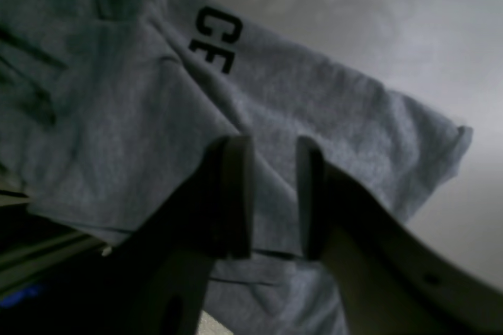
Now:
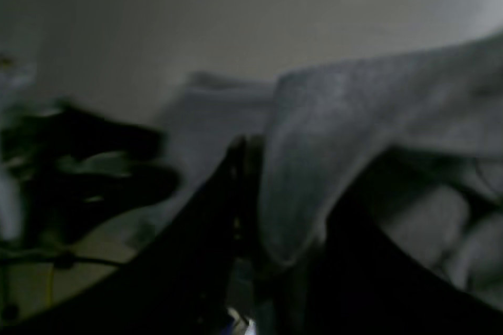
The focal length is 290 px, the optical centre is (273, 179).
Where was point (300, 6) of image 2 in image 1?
out of view
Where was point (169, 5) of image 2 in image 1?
out of view
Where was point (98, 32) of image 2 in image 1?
out of view
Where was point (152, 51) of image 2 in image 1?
out of view
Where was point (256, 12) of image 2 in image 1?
out of view
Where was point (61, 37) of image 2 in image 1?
out of view
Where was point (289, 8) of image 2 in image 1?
out of view
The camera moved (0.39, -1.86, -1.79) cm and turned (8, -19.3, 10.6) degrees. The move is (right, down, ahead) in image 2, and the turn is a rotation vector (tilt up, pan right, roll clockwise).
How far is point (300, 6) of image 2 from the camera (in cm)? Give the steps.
Same point in image 1: out of view, so can't triangulate
Depth by eye ≈ 26.1 cm
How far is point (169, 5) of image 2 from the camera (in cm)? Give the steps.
Same point in image 1: out of view, so can't triangulate
Depth by eye ≈ 29.9 cm
